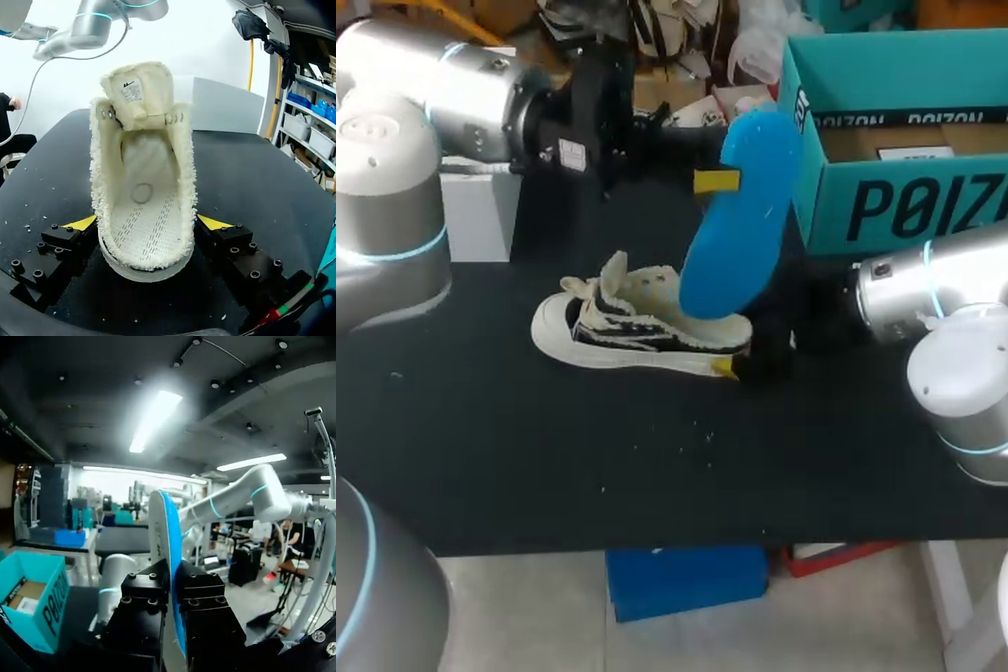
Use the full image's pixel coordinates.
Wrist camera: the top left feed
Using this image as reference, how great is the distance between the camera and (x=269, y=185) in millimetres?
206

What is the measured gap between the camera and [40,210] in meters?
0.113

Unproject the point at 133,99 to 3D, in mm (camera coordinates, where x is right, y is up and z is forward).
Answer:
(-30, 61, 119)

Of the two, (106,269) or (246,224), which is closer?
(106,269)

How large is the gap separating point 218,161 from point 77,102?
1.480 m

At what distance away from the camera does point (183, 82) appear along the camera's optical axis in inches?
14.22

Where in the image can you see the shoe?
[144, 182]

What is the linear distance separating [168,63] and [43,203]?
1589mm

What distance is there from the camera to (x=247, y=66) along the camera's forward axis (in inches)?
53.19

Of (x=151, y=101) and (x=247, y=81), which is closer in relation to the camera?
(x=151, y=101)

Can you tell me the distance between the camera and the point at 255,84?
4.883 ft

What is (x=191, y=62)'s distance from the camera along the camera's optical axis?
4.184 ft

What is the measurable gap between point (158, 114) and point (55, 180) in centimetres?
16.0

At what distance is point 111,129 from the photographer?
0.127 meters

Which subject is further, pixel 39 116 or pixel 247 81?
pixel 247 81

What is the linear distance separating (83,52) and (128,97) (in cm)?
148.9

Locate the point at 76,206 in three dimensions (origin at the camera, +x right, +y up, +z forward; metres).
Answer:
(-0.096, -0.041, 0.131)

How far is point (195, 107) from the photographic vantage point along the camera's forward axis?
1.140 ft
